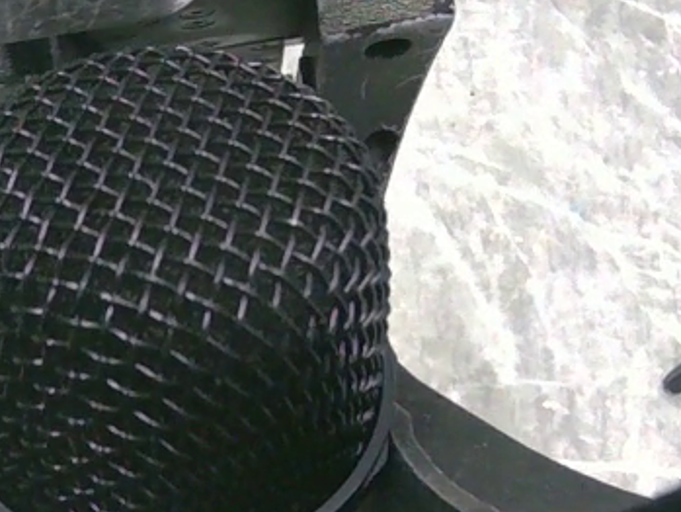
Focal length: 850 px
measured depth of pixel <680, 210> (inches) = 18
pixel <451, 14> camera depth (inches) = 5
viewer distance to pixel <658, 247> (inches) = 17
